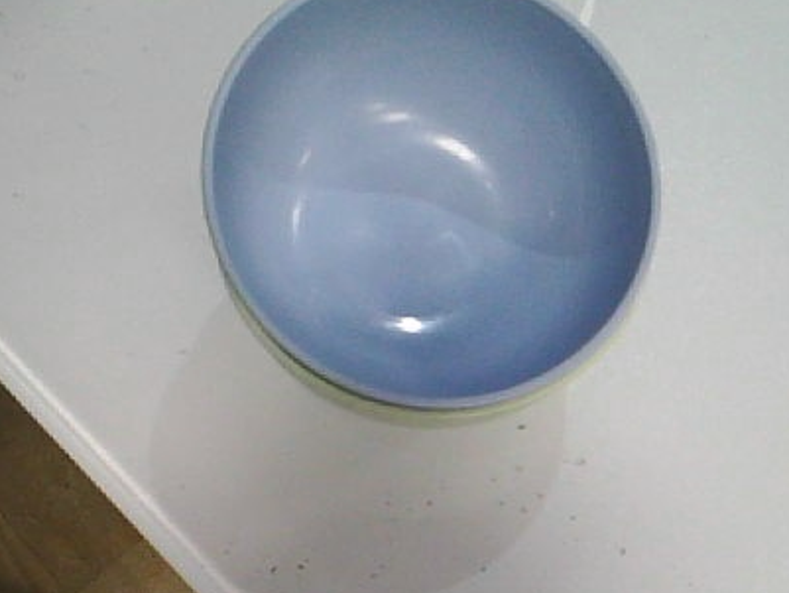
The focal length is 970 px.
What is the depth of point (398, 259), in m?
0.338
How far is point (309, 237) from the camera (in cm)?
32.8
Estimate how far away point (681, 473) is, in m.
0.332
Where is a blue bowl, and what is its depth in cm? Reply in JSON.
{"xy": [429, 176], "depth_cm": 33.8}
